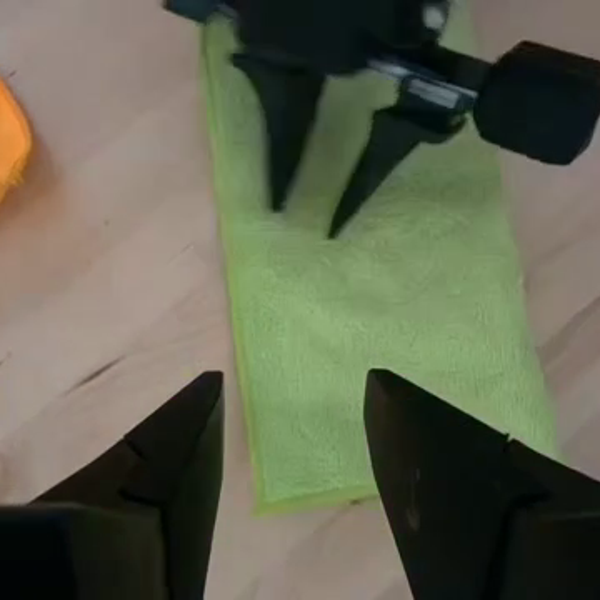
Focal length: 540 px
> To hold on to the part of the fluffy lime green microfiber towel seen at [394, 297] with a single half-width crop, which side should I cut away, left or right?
left
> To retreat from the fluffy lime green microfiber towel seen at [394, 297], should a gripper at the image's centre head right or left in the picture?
left
